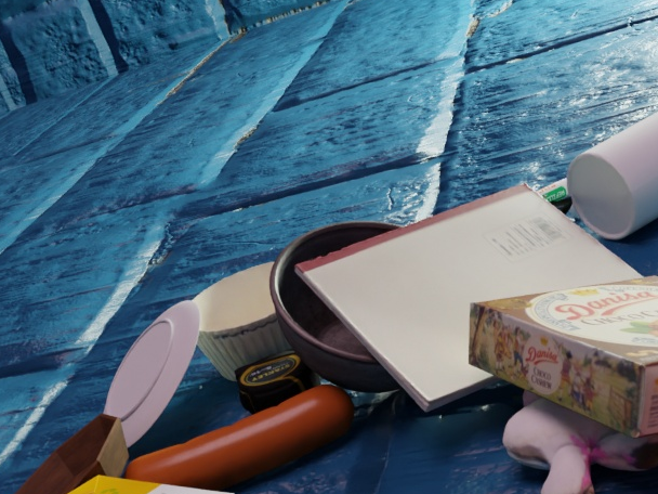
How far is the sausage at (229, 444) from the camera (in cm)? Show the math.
Edge pixels: (131, 479), (347, 393)
Real span ≈ 15.6 cm
Span in the image = sqrt((347 - 131)^2 + (479 - 393)^2) = 232 px
Focal length ≈ 990 px
Depth = focal length * real span / span in the image = 990 * 15.6 / 232 = 66.6 cm
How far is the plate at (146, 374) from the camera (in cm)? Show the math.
Edge pixels: (198, 305), (124, 440)
Real span ≈ 12.0 cm
Span in the image = sqrt((198 - 124)^2 + (440 - 305)^2) = 154 px
Depth = focal length * real span / span in the image = 990 * 12.0 / 154 = 77.1 cm
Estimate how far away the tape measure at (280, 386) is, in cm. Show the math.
Edge pixels: (239, 397), (310, 368)
Real span ≈ 5.7 cm
Span in the image = sqrt((310 - 239)^2 + (397 - 368)^2) = 77 px
Depth = focal length * real span / span in the image = 990 * 5.7 / 77 = 73.3 cm
